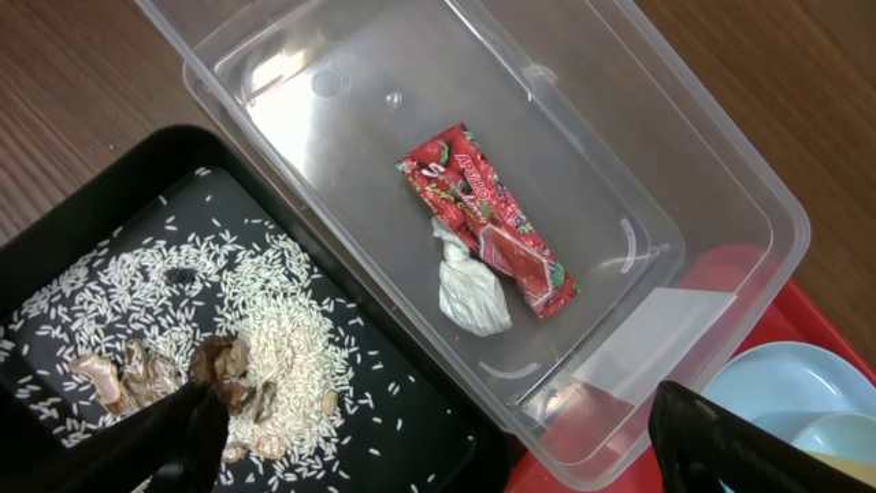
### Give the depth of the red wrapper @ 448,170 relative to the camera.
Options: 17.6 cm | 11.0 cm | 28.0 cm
28.0 cm

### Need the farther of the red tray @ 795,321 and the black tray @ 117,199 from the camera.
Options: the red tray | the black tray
the red tray

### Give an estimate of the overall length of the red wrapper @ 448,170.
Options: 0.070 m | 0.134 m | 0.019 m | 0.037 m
0.134 m

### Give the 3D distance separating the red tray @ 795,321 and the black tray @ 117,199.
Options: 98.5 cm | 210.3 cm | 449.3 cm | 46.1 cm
46.1 cm

